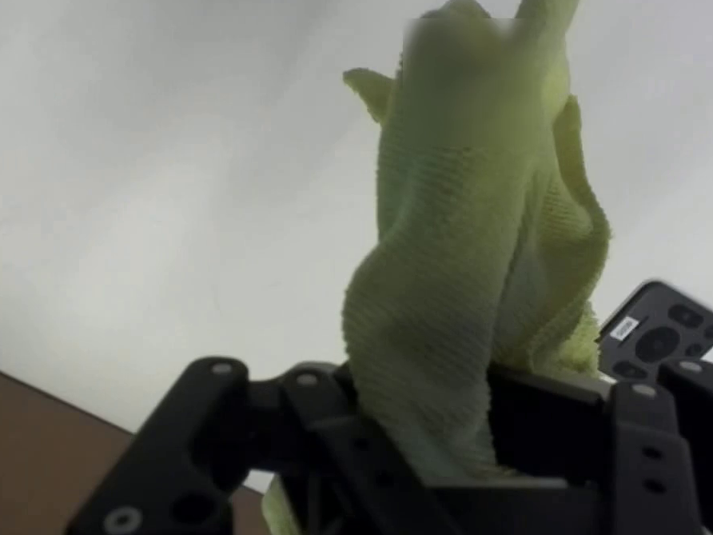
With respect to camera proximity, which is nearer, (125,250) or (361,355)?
(361,355)

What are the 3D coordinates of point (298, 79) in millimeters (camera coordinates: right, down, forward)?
(-36, -114, 354)

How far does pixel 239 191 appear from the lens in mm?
384

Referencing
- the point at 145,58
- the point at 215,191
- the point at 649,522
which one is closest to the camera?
the point at 649,522

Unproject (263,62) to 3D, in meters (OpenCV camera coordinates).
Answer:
(-0.056, -0.122, 0.346)

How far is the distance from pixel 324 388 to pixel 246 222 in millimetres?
285

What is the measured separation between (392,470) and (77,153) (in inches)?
13.33

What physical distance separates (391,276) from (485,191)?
0.026m

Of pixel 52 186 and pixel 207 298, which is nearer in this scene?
pixel 52 186

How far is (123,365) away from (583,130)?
1.212 ft

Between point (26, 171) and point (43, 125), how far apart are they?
3.4 cm

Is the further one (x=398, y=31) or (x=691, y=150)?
(x=691, y=150)

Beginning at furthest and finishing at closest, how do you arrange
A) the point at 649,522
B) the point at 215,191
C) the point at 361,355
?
the point at 215,191, the point at 361,355, the point at 649,522

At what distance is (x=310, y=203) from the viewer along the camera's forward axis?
39.5 cm

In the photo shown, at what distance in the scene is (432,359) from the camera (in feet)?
0.392

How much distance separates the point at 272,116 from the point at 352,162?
60 mm

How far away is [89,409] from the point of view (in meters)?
0.457

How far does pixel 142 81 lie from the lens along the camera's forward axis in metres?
0.342

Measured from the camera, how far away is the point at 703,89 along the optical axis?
39.8 centimetres

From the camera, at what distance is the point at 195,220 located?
1.278 ft

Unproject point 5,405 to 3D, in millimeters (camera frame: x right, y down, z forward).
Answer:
(-262, 103, 414)

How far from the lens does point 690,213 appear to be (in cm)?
44.4

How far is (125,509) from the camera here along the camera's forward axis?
0.275ft
